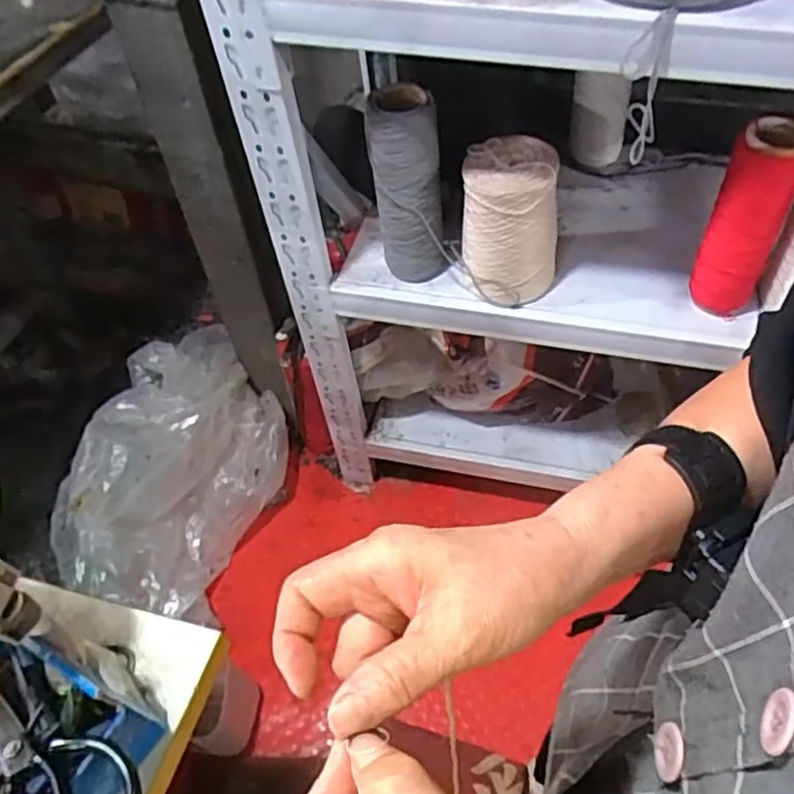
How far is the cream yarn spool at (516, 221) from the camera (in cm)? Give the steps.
Edges: (511, 135), (509, 307)
True size ≈ 26.2 cm
Apparent size = √((511 - 509)² + (307 - 135)²) = 172 px
Focal length ≈ 690 px
Depth = focal length × true size / apparent size = 690 × 26.2 / 172 = 105.1 cm
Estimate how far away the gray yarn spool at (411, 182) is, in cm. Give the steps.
Edges: (396, 82), (414, 283)
True size ≈ 30.4 cm
Apparent size = √((414 - 396)² + (283 - 82)²) = 202 px
Depth = focal length × true size / apparent size = 690 × 30.4 / 202 = 103.8 cm
